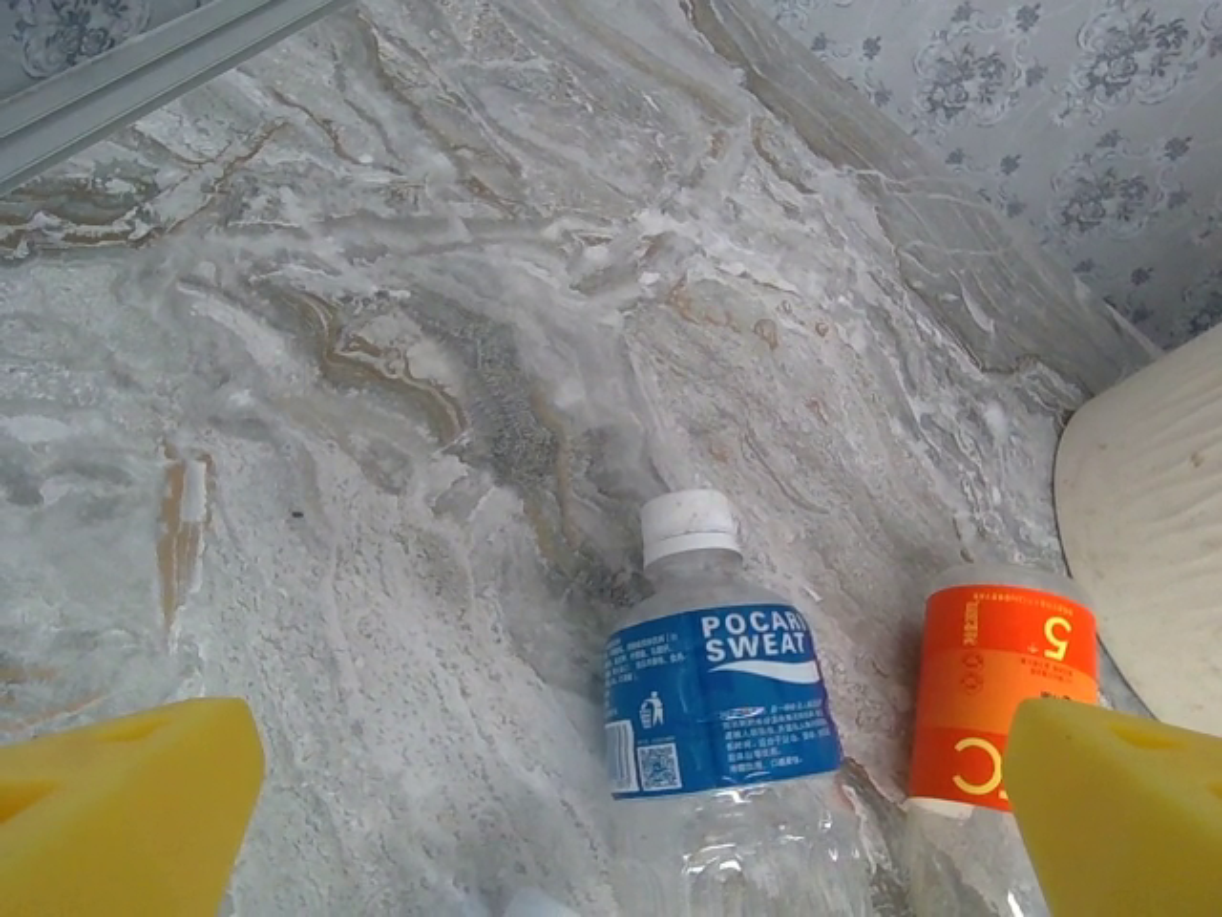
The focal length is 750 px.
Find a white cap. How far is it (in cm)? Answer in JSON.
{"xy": [684, 520], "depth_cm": 24.2}
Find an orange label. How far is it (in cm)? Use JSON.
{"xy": [1003, 644], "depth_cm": 25.6}
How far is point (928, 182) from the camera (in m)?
0.456
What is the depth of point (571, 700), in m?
0.243
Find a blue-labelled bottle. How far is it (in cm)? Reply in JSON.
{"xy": [736, 820], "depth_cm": 24.9}
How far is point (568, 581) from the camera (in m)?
0.259
